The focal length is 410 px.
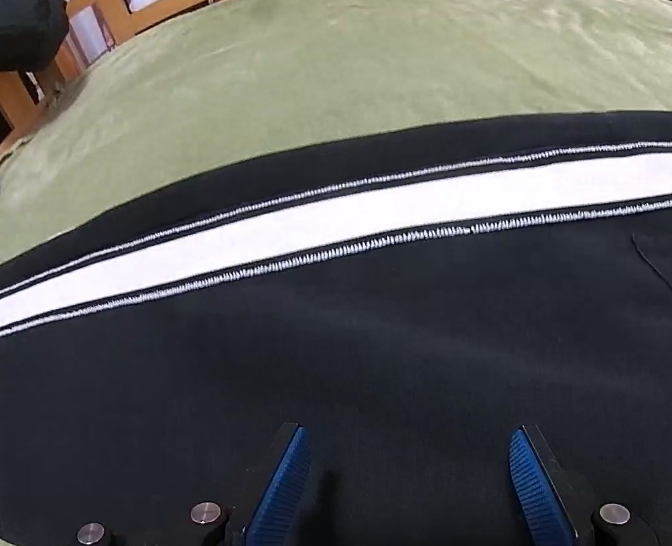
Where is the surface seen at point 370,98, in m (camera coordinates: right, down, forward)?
(0.026, -0.158, 0.349)

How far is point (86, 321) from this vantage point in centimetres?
24.0

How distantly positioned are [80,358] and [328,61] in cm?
38.8

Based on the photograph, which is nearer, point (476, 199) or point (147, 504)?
point (147, 504)

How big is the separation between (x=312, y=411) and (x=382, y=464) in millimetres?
37

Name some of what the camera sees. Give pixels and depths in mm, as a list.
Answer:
- pants (402, 354): 163 mm

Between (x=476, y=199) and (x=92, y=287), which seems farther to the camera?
(x=92, y=287)

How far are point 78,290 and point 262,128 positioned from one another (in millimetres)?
208

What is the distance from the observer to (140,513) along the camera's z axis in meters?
0.155

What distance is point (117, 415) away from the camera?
0.626 ft

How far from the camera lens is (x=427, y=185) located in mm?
219

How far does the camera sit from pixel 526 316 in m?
0.160

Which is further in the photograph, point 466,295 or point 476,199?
point 476,199

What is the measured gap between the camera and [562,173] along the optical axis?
0.200 meters

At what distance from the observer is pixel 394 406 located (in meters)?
0.150

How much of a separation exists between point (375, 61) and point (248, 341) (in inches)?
13.59

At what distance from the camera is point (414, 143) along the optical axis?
0.232 m

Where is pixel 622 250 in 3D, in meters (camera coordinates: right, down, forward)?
(0.139, -0.015, 0.168)
